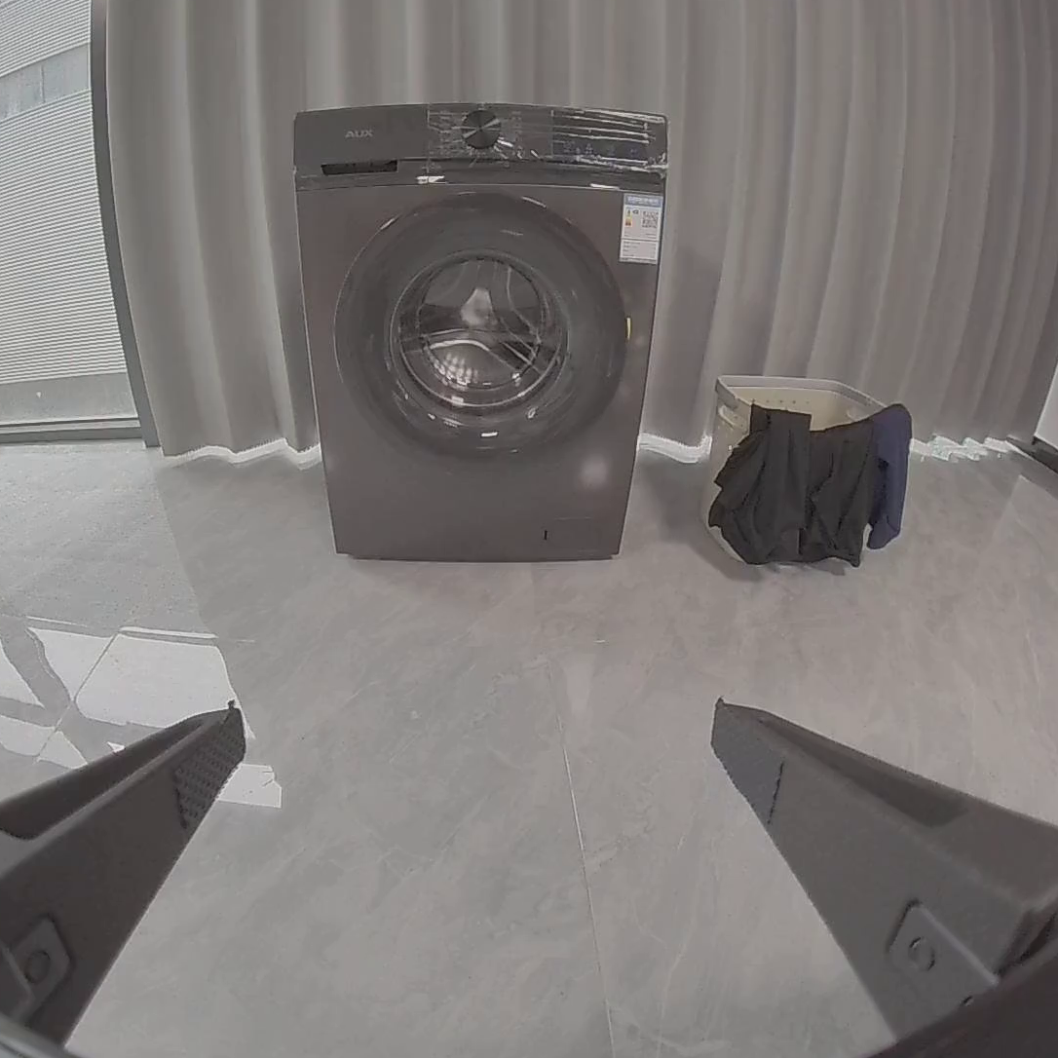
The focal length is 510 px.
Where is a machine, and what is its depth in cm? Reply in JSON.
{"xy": [478, 245], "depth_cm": 75.9}
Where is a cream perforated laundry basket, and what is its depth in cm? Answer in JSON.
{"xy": [822, 400], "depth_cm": 107.9}
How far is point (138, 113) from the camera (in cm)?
103.1
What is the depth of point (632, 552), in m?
1.062
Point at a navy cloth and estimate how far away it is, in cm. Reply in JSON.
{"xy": [893, 422], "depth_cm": 83.5}
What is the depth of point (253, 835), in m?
0.518
